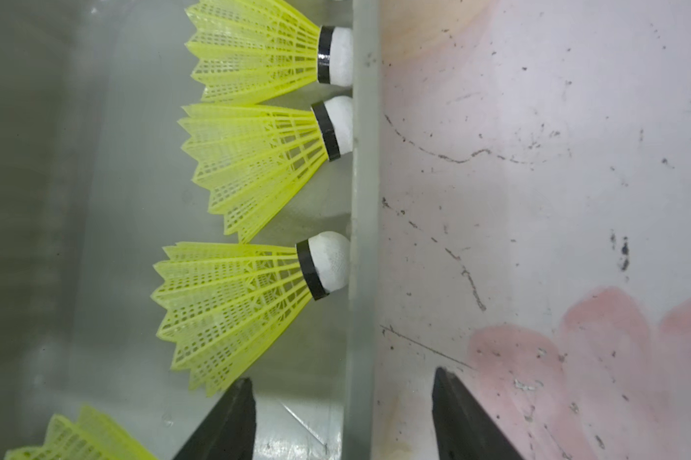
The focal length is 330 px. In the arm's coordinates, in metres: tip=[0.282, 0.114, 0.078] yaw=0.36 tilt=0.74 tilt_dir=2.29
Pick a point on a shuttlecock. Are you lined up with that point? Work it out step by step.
Shuttlecock: pixel (235, 291)
Going straight down, the gripper lands at: (344, 393)
Gap right in the picture ≈ -0.051 m
Gap up in the picture ≈ 0.026 m
Picture right, in the arm's axes = (cos(yaw), sin(yaw)) = (cos(0.36), sin(0.36)) = (0.936, 0.352)
Picture up, in the arm's axes = (-sin(yaw), cos(yaw)) = (-0.352, 0.936)
Move = gap right · picture right + gap up · picture up = -0.051 · (0.936, 0.352) + 0.026 · (-0.352, 0.936) = (-0.057, 0.006) m
Target = tip + move = (0.282, 0.114) + (-0.057, 0.006) = (0.225, 0.120) m
Distance to move = √((-0.057)² + 0.006²) = 0.057 m
Lined up (within 0.02 m)? 0.057 ≥ 0.02, so no
